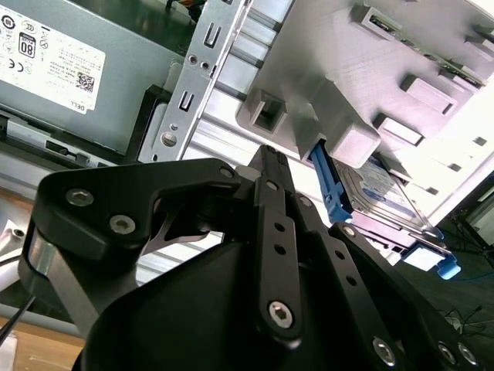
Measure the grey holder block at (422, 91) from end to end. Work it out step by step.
Real size ~ 6.3 cm
Edge pixels: (404, 80), (453, 109)
Size in the image = sqrt((453 - 404)**2 + (109 - 80)**2) = 57 px
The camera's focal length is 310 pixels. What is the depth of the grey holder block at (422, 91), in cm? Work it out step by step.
Depth = focal length * real size / size in the image = 310 * 6.3 / 57 = 34.3 cm
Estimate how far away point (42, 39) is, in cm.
17.0
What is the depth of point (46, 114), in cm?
19.3
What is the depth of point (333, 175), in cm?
27.1
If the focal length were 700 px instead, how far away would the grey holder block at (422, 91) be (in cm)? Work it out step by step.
Depth = focal length * real size / size in the image = 700 * 6.3 / 57 = 77.4 cm
